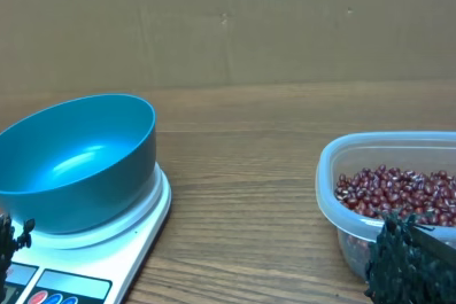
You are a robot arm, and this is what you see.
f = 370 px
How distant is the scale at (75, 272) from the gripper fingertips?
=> ~25.6 cm
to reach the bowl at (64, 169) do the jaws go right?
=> nope
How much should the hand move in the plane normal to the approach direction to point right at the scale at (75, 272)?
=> 10.1 cm left, then 18.4 cm down
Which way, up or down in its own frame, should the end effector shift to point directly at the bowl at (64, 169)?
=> down
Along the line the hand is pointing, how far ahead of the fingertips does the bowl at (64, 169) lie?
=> ~26.8 cm
